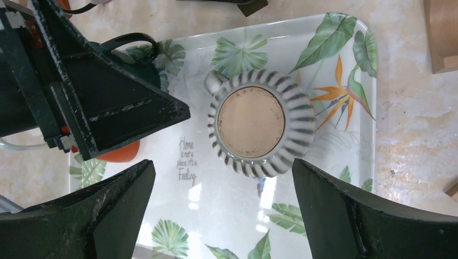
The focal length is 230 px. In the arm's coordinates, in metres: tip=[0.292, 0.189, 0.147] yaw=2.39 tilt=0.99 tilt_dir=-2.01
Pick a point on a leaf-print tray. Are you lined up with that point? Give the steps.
Leaf-print tray: pixel (221, 214)
Where the gripper would land if it went straight down: (248, 158)
Offset right in the image ≈ -0.065 m
Offset up in the image ≈ -0.076 m
Image right, in the arm's axes = (cos(yaw), sin(yaw)) = (cos(2.39), sin(2.39)) = (-0.731, 0.683)
Image up, in the arm's axes = (-sin(yaw), cos(yaw)) = (-0.683, -0.731)
Move = offset right * image right + offset up * image up = -0.065 * (-0.731, 0.683) + (-0.076) * (-0.683, -0.731) = (0.099, 0.011) m
Goal = tip + move = (0.292, 0.189) + (0.099, 0.011) = (0.391, 0.200) m
Length of the move = sqrt(0.099^2 + 0.011^2) = 0.100 m
Lined up (within 0.02 m)? 0.100 >= 0.02, so no
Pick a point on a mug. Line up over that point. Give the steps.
Mug: pixel (261, 114)
Where the gripper would land if it went straight down: (248, 158)
Offset right in the image ≈ 0.012 m
Offset up in the image ≈ 0.036 m
Image right, in the arm's axes = (cos(yaw), sin(yaw)) = (cos(2.39), sin(2.39)) = (-0.731, 0.683)
Image up, in the arm's axes = (-sin(yaw), cos(yaw)) = (-0.683, -0.731)
Move = offset right * image right + offset up * image up = 0.012 * (-0.731, 0.683) + 0.036 * (-0.683, -0.731) = (-0.033, -0.018) m
Goal = tip + move = (0.292, 0.189) + (-0.033, -0.018) = (0.259, 0.171) m
Length of the move = sqrt((-0.033)^2 + (-0.018)^2) = 0.038 m
Lined up before the move (within 0.02 m)? 0.038 >= 0.02, so no
